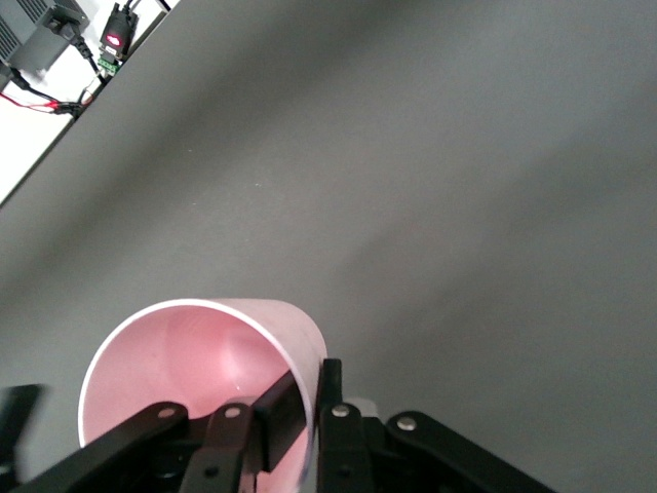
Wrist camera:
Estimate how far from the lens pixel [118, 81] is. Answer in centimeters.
~54 cm

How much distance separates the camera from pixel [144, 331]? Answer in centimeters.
~16 cm

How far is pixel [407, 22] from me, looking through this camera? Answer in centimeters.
~46 cm

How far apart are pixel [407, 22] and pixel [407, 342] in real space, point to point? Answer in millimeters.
~405 mm

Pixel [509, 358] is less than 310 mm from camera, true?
Nope

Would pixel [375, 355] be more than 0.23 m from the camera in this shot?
Yep

